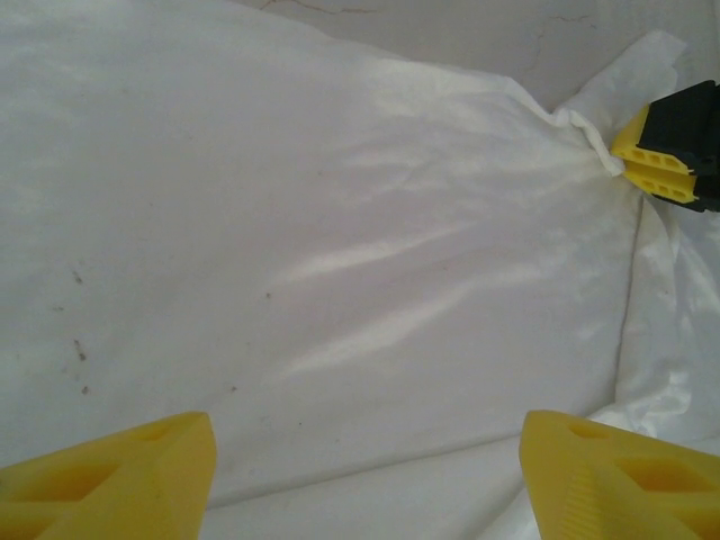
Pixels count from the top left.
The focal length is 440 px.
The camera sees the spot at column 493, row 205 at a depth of 29 cm.
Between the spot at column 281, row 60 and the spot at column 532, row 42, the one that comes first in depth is the spot at column 281, row 60.
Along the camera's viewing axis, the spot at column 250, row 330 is 21 cm out.
